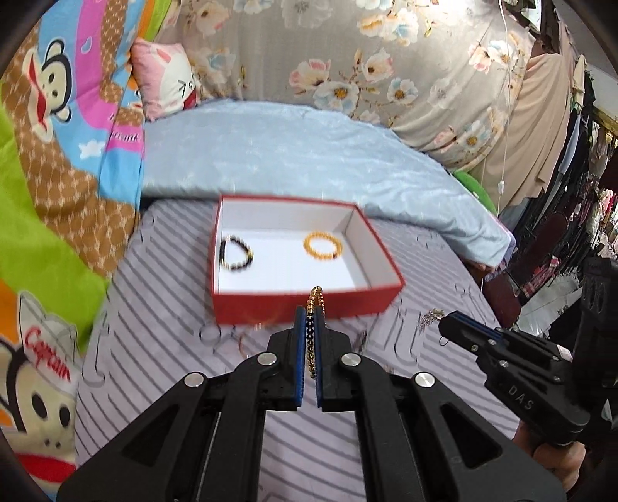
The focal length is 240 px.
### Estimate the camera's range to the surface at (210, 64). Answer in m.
0.756 m

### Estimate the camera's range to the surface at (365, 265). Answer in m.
0.373 m

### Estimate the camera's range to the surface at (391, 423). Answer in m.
0.044 m

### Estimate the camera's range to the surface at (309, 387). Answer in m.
0.225 m

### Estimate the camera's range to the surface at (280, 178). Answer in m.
0.474 m

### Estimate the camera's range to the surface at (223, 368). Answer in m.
0.217 m

